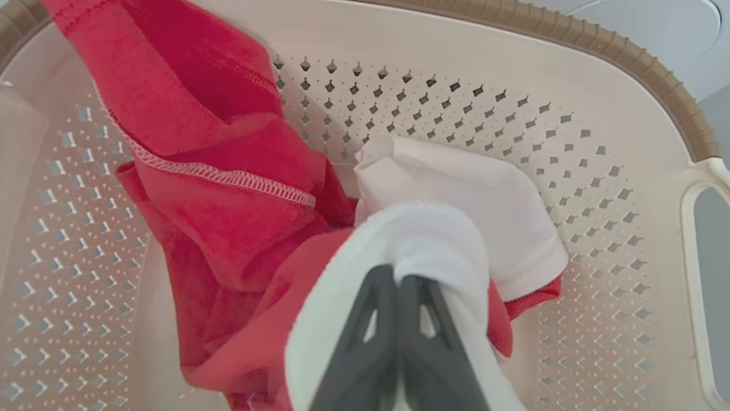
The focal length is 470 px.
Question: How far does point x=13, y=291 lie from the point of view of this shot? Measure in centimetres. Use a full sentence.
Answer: Measured from the camera, point x=13, y=291 is 17.2 centimetres away.

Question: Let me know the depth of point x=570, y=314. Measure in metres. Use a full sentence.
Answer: The depth of point x=570, y=314 is 0.242 metres.

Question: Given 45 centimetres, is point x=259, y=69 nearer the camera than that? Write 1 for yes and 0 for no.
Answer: 1

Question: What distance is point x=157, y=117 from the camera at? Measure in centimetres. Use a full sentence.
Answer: The range from the camera to point x=157, y=117 is 15.3 centimetres.

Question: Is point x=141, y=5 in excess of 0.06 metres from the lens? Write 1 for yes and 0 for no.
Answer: 1

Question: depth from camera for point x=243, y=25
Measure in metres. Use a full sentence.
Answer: The estimated depth of point x=243, y=25 from the camera is 0.181 metres.

